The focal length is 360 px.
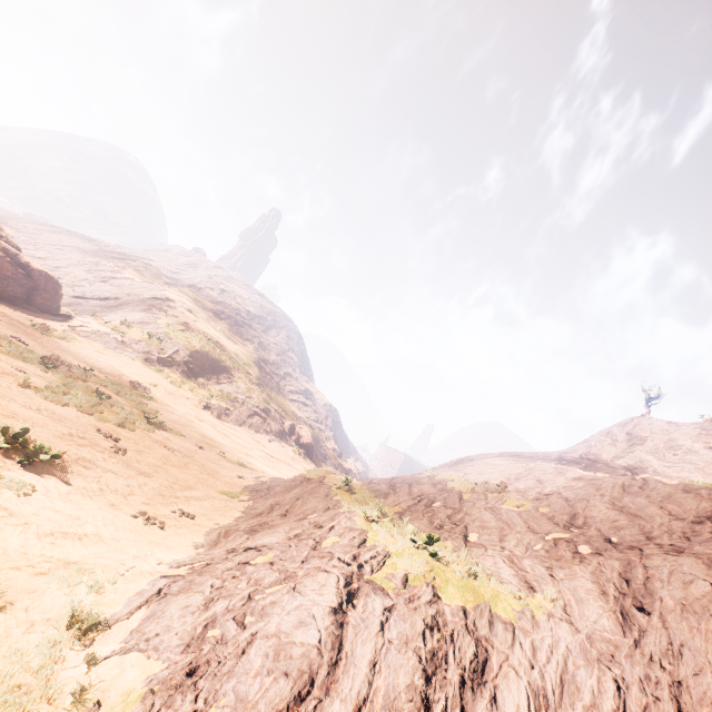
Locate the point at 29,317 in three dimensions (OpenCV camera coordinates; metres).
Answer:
(-21.77, -2.56, 23.73)

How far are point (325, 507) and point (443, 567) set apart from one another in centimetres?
416

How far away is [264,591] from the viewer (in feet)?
17.2

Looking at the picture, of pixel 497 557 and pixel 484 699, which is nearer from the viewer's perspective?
pixel 484 699

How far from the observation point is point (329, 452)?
189ft

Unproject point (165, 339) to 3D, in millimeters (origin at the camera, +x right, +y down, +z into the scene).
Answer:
(-17803, -1505, 33219)

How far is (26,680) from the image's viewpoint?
11.7ft

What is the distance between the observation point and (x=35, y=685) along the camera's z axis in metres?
3.51

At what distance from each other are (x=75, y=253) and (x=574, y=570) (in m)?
70.0

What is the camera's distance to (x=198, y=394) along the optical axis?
101 feet

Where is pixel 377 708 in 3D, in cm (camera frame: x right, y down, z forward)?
(25, 405, 409)

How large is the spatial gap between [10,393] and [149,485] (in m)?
5.09

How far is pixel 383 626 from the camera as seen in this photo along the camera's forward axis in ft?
16.1

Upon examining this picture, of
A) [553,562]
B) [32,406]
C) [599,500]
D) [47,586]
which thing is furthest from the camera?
[599,500]

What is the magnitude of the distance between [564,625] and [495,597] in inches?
57.6

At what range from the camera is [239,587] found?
5.33 m

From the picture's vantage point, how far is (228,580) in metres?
5.57

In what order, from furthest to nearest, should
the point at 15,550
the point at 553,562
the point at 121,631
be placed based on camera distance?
the point at 553,562 > the point at 15,550 > the point at 121,631

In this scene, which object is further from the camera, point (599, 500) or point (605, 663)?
point (599, 500)

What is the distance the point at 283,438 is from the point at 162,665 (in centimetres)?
3671

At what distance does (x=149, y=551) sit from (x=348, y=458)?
2672 inches

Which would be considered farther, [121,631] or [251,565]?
[251,565]

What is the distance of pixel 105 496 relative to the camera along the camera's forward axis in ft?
26.3
